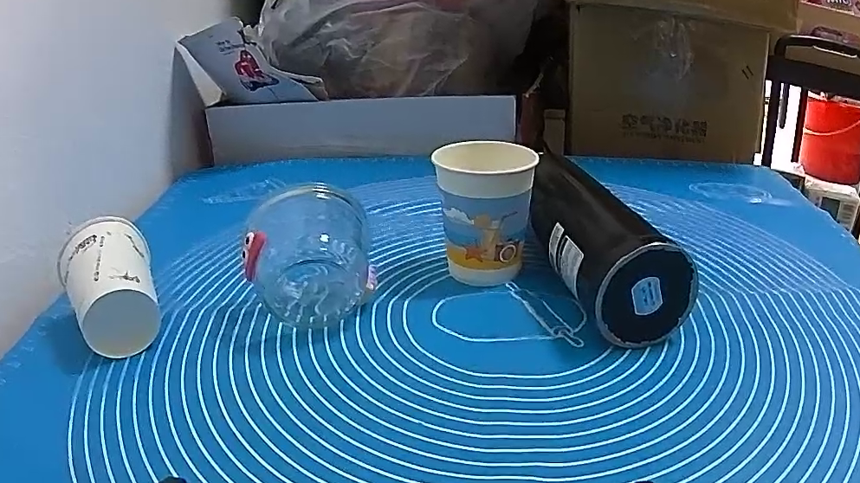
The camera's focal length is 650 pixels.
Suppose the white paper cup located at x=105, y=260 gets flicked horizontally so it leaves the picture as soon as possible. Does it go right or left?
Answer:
left
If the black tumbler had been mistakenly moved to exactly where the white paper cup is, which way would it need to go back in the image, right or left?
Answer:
right
